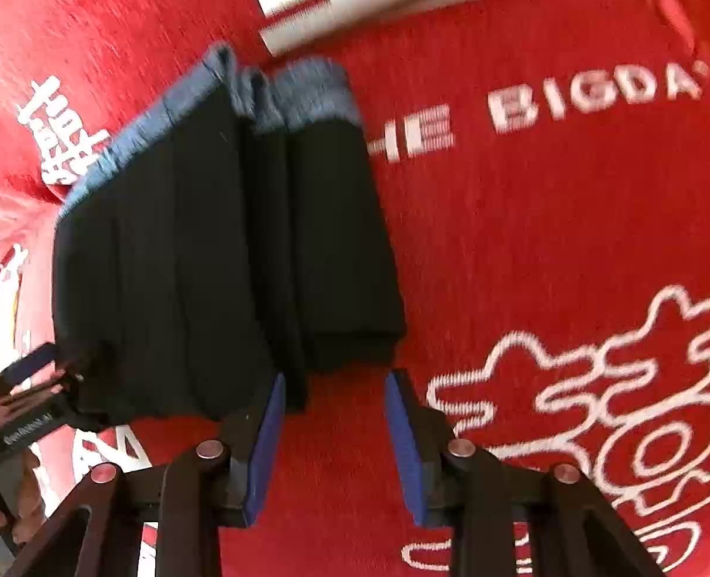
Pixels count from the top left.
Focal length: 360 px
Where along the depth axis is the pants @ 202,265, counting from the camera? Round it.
Close to 0.16m.
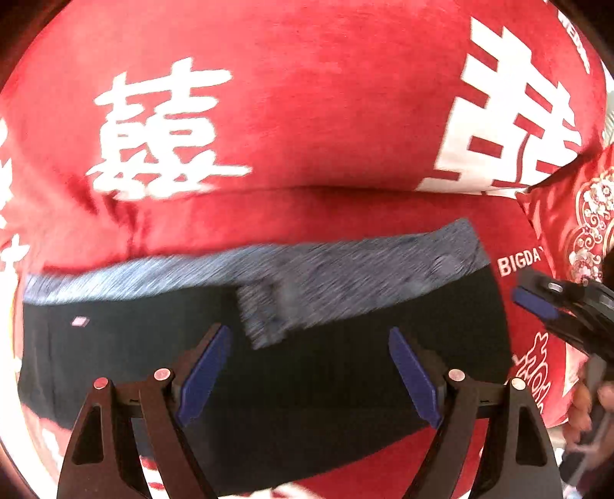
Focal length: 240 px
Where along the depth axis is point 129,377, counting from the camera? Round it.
Close to 0.14m.
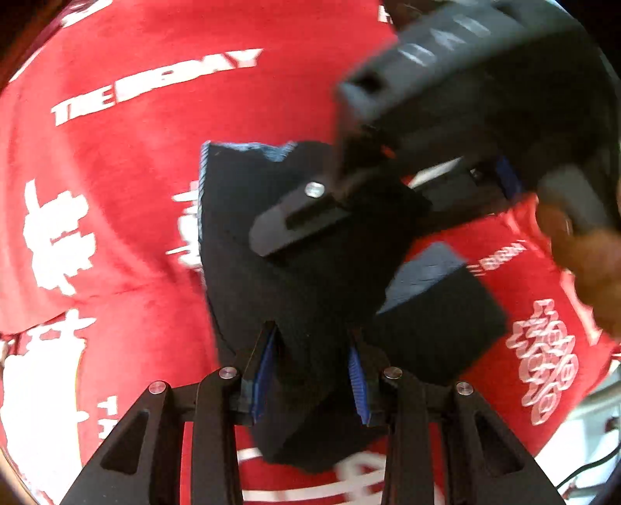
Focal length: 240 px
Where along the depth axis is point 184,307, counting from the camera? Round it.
Close to 0.32m.
